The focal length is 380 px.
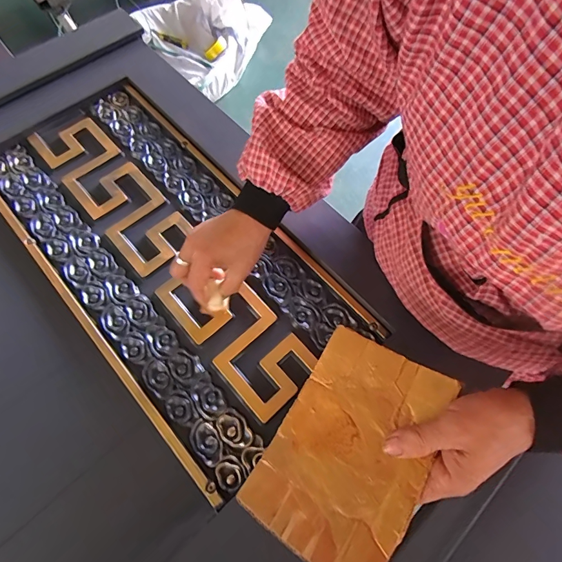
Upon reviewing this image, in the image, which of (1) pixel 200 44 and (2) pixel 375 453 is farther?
(1) pixel 200 44

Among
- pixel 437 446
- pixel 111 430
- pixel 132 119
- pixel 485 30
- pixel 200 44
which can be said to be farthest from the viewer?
pixel 200 44

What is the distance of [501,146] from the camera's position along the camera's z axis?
21.7 cm

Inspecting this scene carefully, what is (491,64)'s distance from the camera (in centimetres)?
20.7

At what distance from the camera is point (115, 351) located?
435 mm

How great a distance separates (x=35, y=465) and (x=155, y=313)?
197 mm

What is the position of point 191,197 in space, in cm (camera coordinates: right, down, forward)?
(-12.7, -11.8, 52.3)

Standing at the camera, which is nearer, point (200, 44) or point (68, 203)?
point (68, 203)

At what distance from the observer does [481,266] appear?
0.846 ft

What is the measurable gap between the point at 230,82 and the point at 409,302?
1.462m

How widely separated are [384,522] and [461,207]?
22.8cm

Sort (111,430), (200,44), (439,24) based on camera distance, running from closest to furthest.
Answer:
(439,24) < (111,430) < (200,44)

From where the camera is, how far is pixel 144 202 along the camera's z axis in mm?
513

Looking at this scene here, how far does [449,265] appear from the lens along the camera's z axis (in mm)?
364

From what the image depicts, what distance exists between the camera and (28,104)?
0.549m

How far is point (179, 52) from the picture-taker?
1513 mm

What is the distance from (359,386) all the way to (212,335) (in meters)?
0.192

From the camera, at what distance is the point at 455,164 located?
0.247 meters

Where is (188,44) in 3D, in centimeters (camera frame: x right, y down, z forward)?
(-40.3, -102.1, 156.8)

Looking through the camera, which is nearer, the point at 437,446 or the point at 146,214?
the point at 437,446

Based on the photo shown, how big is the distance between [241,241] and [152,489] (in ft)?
0.899

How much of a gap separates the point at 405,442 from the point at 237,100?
166.0 centimetres

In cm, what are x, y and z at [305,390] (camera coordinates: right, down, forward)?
(2.1, 9.6, 33.9)
